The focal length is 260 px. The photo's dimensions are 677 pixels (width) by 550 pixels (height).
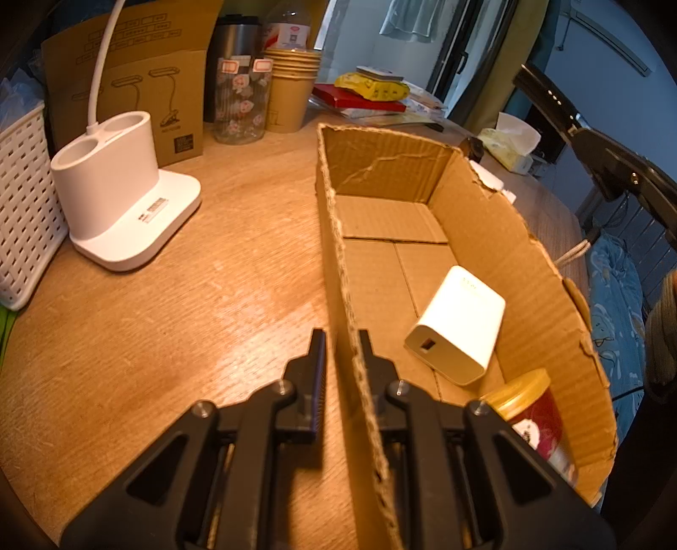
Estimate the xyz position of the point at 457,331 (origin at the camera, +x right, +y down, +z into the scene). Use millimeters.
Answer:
(61, 30, 119)

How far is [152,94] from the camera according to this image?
144mm

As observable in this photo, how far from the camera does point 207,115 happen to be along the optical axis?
0.281 meters

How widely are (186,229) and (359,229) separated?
0.129m

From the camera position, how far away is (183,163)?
0.216m

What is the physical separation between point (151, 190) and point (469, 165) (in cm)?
25.7

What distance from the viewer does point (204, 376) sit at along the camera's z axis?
10.8cm

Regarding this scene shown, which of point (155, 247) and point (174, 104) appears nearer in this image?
point (155, 247)

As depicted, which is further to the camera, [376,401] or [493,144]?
[493,144]

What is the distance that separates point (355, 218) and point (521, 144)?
1.695ft

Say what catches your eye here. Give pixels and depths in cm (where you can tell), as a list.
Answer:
- white basket [21,203]
- glass jar [241,102]
- white charger block [459,326]: 12.1 cm
- gold lid [524,390]
- open cardboard box [351,305]
- brown carton [136,85]

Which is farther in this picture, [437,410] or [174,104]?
[174,104]

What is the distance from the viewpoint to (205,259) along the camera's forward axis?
0.151m

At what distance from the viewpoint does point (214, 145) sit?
250 millimetres

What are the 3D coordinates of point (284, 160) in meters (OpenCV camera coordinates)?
(-0.054, -0.118, 0.250)

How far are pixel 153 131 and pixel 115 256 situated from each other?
13.8 cm

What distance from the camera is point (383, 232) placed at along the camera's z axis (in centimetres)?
19.7

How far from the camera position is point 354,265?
173mm
